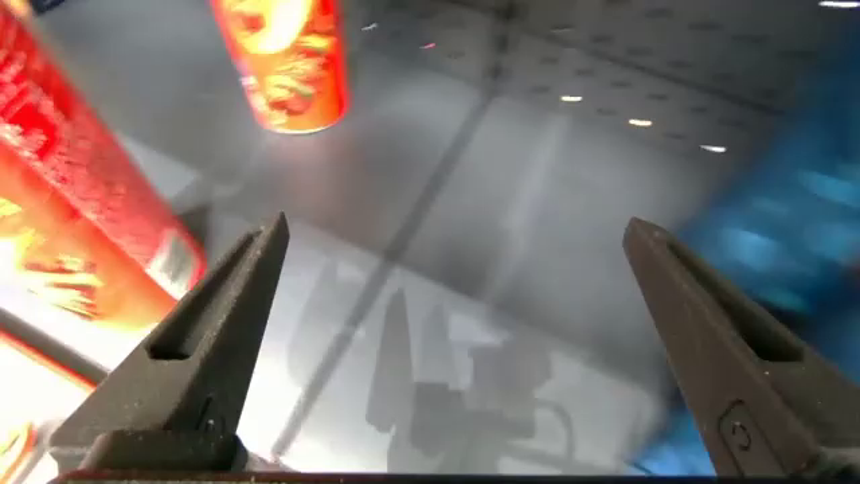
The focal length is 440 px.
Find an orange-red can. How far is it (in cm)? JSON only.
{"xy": [282, 34], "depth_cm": 25.1}
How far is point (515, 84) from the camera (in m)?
0.33
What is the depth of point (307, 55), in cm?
26.7
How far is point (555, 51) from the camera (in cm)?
29.6
